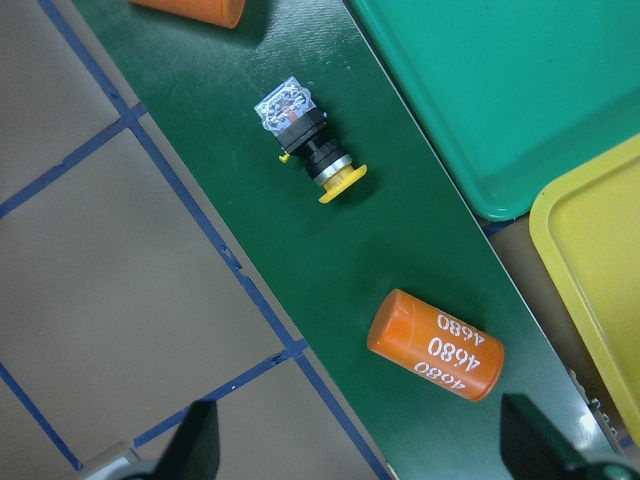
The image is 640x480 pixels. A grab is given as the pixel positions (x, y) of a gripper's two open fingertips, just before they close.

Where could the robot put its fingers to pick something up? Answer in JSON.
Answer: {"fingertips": [[270, 170], [343, 113]]}

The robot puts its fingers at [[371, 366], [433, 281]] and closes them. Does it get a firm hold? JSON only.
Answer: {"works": true}

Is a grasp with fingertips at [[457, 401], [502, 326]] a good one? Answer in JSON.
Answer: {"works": true}

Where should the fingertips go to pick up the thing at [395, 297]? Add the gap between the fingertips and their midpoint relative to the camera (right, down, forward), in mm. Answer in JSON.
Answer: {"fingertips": [[411, 379], [458, 300]], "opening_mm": 66, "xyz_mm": [78, 70, 325]}

